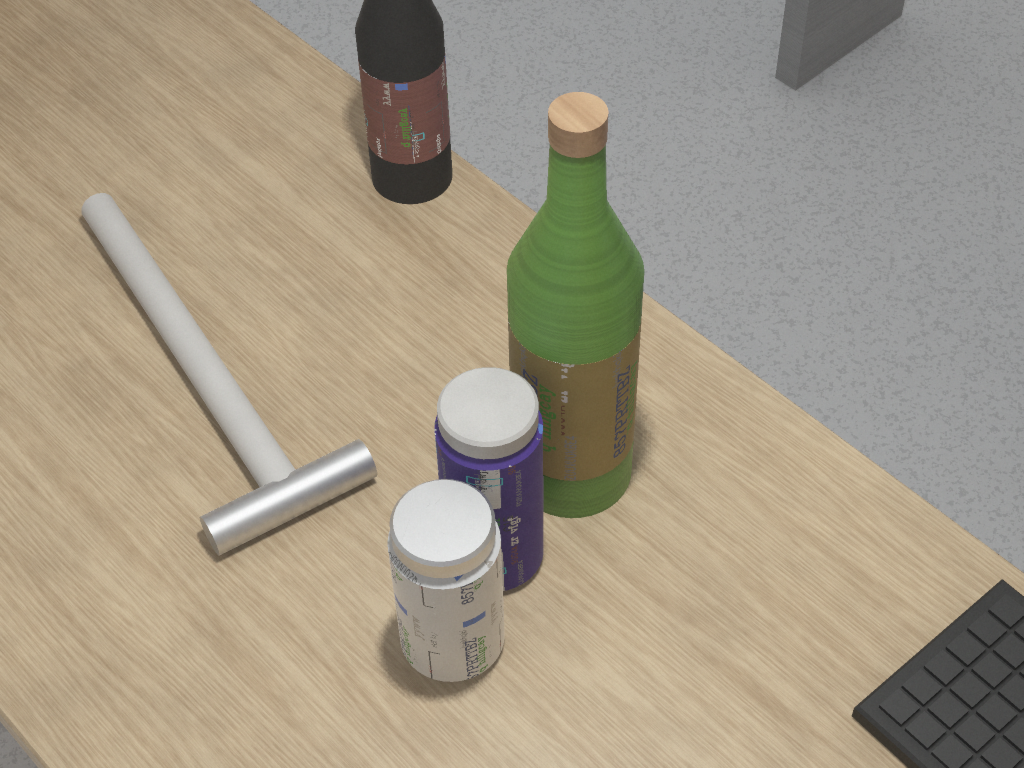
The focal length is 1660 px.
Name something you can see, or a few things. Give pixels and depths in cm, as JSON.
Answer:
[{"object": "jar", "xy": [497, 458], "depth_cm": 90.2}, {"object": "hammer", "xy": [226, 401], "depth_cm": 106.9}]

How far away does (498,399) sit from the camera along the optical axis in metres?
0.907

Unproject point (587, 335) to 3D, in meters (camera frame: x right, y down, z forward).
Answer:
(0.041, -0.026, 0.903)

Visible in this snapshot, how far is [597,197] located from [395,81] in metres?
0.313

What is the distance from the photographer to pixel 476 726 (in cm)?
94.9

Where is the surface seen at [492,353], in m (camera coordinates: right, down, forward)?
(-0.013, -0.021, 1.124)

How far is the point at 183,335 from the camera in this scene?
1.105 metres

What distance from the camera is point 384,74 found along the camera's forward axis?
1122 mm

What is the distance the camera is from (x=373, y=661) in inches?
38.44

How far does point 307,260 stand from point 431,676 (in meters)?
0.353

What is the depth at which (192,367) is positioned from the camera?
109.1 cm

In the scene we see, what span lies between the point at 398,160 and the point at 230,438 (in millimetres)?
248

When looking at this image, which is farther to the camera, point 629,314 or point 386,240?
point 386,240

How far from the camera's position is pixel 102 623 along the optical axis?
3.267 feet

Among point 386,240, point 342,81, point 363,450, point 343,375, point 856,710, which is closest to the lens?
point 856,710

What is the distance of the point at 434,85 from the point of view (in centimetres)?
114.0

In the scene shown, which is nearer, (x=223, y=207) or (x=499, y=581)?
(x=499, y=581)

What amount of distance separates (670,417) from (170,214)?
401mm
